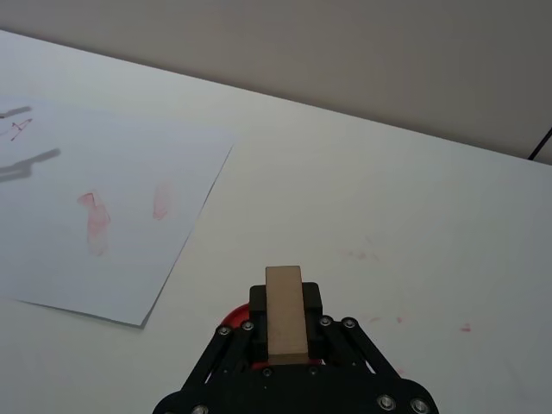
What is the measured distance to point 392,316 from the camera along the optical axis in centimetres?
23.5

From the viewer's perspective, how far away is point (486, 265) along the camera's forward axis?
0.876 ft

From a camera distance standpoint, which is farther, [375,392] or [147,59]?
[147,59]

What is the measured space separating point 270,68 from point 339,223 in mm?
207

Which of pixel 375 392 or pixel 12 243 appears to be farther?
pixel 12 243

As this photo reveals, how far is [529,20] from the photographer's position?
0.287 m

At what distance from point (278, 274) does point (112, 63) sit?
376mm

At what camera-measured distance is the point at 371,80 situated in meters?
0.360

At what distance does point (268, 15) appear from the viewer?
0.340 m

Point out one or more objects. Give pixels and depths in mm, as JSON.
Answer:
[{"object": "stamp", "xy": [285, 312], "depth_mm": 148}]

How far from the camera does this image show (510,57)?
31.1 cm

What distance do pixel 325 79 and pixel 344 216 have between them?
17.3 cm

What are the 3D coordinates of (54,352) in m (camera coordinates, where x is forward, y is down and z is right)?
(0.205, 0.089, -0.136)

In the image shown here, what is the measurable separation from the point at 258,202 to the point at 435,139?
21.2cm

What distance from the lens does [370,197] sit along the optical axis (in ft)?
0.982

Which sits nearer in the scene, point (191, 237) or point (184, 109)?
point (191, 237)

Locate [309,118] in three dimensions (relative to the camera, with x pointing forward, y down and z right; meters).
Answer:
(0.364, -0.095, 0.034)

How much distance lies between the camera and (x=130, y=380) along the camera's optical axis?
198 millimetres
